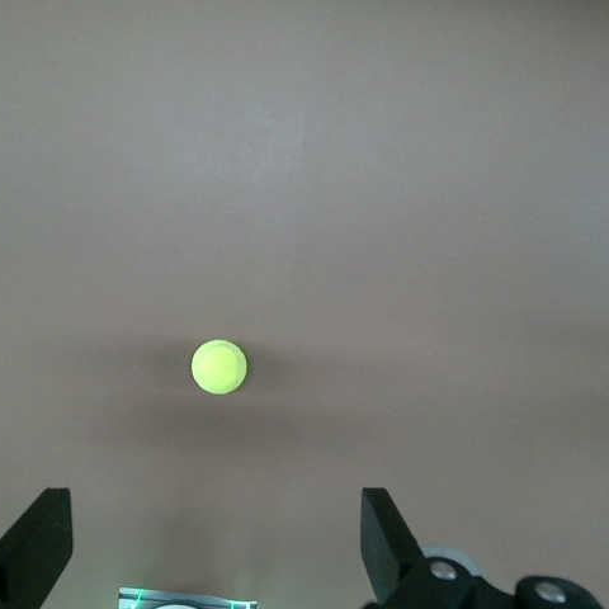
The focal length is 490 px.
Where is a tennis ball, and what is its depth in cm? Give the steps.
Location: (217, 366)
Opposite edges: (193, 354), (244, 379)
Span in pixels = √((244 - 193)² + (379 - 354)²) = 57 px
Actual span ≈ 6.8 cm
Depth = focal length · actual span / span in pixels = 490 · 6.8 / 57 = 58.5 cm
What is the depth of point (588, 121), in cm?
56.8
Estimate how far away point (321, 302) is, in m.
0.611
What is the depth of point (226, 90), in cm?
56.7
